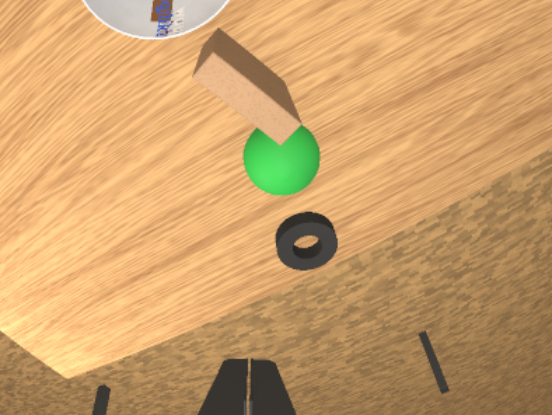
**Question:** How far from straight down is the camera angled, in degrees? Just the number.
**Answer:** 34

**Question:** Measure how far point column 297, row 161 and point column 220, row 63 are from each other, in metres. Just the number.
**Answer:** 0.113

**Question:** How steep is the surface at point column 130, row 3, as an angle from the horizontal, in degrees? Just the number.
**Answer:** 57

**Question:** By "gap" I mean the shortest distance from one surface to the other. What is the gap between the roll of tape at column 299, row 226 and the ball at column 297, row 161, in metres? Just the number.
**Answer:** 0.054

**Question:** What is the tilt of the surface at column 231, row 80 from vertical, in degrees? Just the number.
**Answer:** 89

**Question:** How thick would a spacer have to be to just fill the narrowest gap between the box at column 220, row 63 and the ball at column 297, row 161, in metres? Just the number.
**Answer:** 0.011

